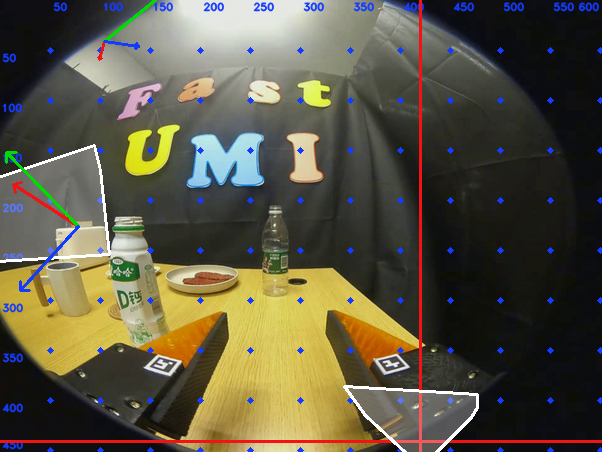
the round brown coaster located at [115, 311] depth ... 8.6 in.
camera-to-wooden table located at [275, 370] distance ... 6.9 in.
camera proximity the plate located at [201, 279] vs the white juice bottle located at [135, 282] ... The white juice bottle.
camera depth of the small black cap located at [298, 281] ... 21.4 in.
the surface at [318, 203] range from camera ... 36.7 in.
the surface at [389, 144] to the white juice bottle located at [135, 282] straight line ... 39.4 in.
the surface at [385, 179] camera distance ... 32.3 in.
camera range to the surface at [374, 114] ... 33.3 in.
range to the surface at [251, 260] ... 34.1 in.
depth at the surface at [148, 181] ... 30.8 in.
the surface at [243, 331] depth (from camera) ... 10.5 in.
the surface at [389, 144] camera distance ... 31.8 in.
